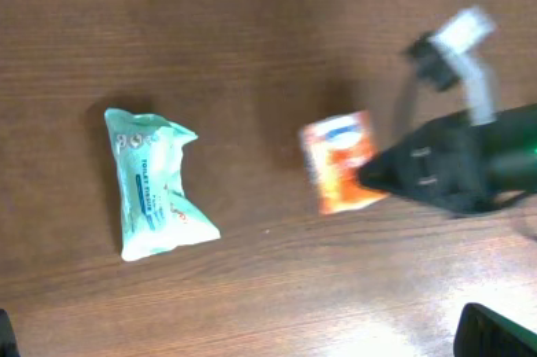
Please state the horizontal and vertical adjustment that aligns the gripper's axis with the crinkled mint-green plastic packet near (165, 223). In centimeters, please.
left: 5.8 centimeters; down: 11.9 centimeters

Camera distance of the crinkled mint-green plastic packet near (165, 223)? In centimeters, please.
35.5 centimeters

